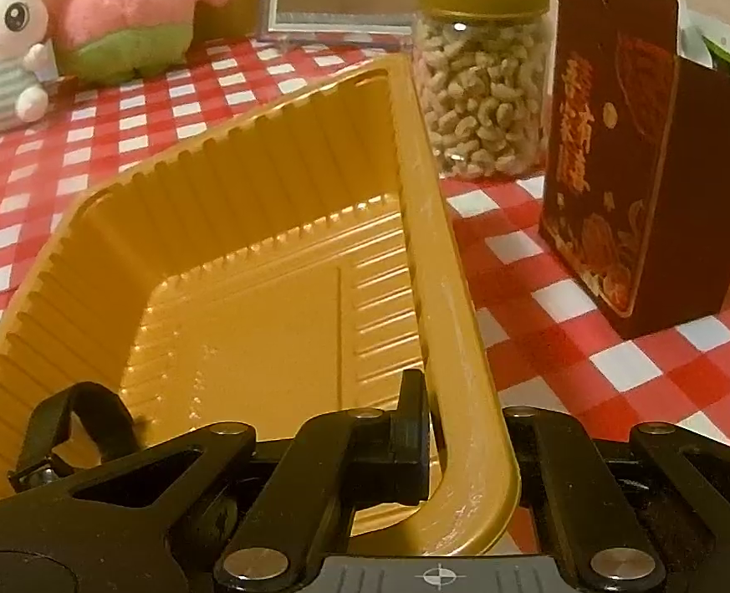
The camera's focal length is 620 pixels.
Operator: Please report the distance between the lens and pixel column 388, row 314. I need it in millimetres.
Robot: 229 millimetres
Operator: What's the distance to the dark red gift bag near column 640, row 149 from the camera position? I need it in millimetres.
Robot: 237 millimetres
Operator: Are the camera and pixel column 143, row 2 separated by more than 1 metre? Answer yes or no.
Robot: no
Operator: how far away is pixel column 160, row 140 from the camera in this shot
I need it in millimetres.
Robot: 511 millimetres
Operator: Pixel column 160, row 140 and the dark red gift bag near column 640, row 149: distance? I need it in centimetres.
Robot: 40.8 centimetres
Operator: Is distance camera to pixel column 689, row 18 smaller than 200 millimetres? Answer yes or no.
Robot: no
